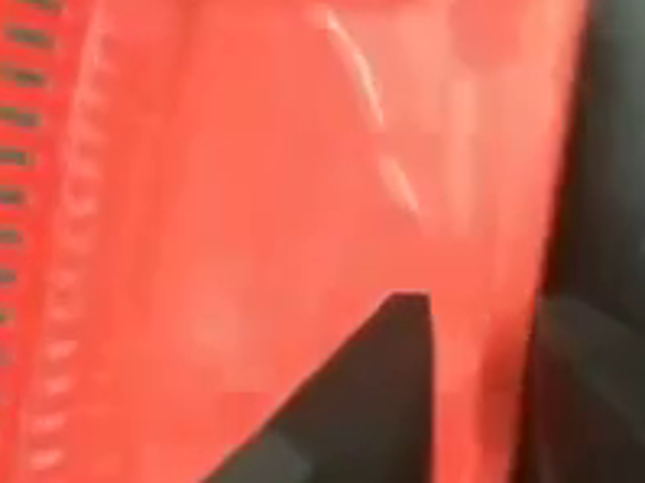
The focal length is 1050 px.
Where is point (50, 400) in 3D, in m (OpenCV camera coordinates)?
(-0.048, 0.028, 0.195)

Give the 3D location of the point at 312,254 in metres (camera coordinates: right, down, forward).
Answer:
(-0.001, 0.002, 0.180)

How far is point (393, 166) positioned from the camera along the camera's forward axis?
0.17 metres

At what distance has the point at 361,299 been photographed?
0.18 meters

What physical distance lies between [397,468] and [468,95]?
107 millimetres

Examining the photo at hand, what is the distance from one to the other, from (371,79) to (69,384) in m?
0.08

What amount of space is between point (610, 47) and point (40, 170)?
102 millimetres

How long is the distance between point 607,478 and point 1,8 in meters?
0.14

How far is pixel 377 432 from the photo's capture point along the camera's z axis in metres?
0.07

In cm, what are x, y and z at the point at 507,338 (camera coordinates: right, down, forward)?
(1.9, 1.0, 10.8)

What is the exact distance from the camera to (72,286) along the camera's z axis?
7.70 inches

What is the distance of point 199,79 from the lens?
0.19 meters

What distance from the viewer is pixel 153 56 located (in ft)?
0.63

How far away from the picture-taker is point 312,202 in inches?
7.09

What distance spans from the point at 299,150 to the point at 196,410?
0.159ft

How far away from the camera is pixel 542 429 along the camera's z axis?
0.314 feet

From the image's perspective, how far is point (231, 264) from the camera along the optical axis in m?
0.19
